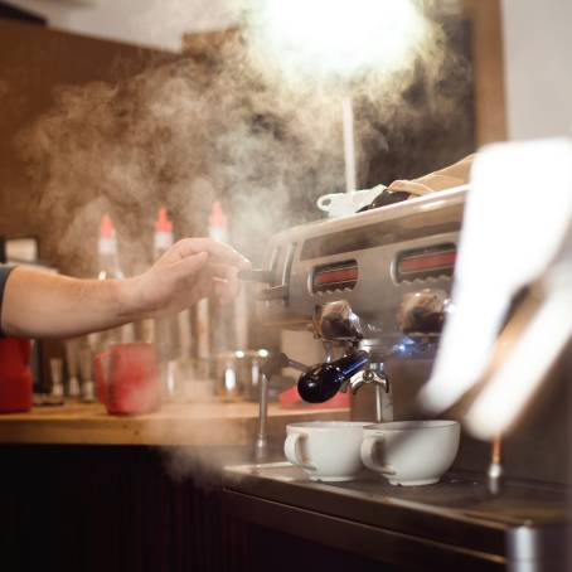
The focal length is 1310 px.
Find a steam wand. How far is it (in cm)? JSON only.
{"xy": [263, 400], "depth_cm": 183.5}
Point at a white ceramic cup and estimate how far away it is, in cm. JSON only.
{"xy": [411, 450], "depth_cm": 156.3}
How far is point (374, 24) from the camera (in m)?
2.15
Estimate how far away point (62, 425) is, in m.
2.45
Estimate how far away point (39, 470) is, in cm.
253.2
